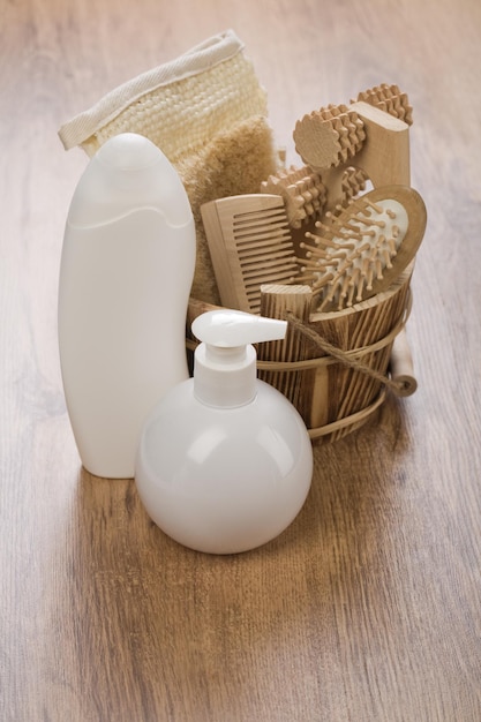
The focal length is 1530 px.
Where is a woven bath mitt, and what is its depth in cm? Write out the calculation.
Location: (193, 127)
Edges: (153, 69), (218, 300)
Size in pixels = sqrt((218 - 153)^2 + (300 - 69)^2) = 240 px
Physical size ≈ 15.6 cm
Depth = focal length * physical size / size in pixels = 1530 * 15.6 / 240 = 99.5 cm
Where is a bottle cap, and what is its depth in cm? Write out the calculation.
Location: (230, 355)
Edges: (210, 405), (246, 314)
Size in pixels = sqrt((246 - 210)^2 + (405 - 314)^2) = 98 px
Physical size ≈ 5.4 cm
Depth = focal length * physical size / size in pixels = 1530 * 5.4 / 98 = 84.3 cm
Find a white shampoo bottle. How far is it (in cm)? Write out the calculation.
Location: (125, 299)
Edges: (107, 475), (138, 136)
Size in pixels = sqrt((138 - 107)^2 + (475 - 136)^2) = 340 px
Physical size ≈ 20.2 cm
Depth = focal length * physical size / size in pixels = 1530 * 20.2 / 340 = 90.9 cm
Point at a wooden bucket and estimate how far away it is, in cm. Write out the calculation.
Location: (332, 358)
Edges: (189, 348), (401, 328)
Size in pixels = sqrt((401 - 189)^2 + (348 - 328)^2) = 213 px
Physical size ≈ 13.2 cm
Depth = focal length * physical size / size in pixels = 1530 * 13.2 / 213 = 94.8 cm
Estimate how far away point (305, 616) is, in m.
0.872
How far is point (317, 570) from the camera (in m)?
0.901
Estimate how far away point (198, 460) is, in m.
0.853
